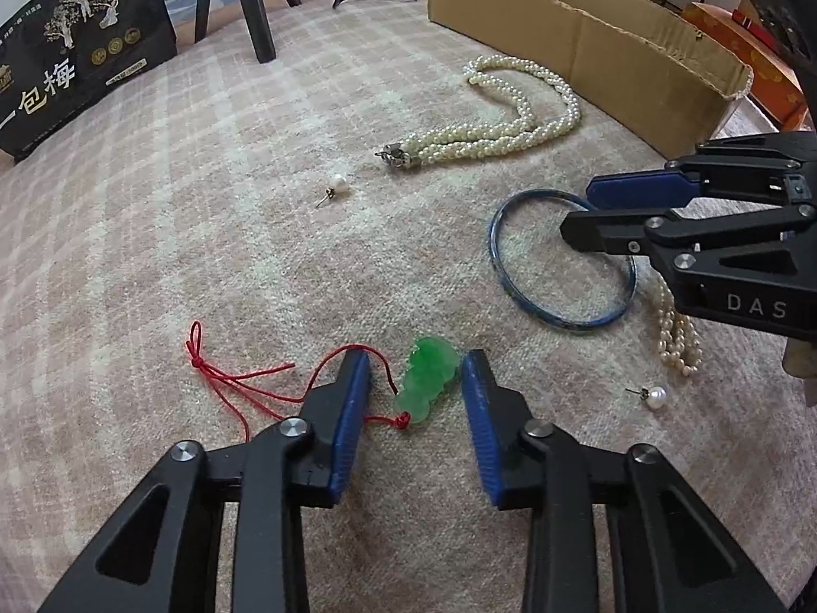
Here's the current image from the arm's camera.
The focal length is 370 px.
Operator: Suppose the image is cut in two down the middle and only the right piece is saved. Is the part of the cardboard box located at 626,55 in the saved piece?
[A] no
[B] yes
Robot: B
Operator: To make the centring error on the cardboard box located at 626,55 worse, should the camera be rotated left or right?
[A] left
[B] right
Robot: A
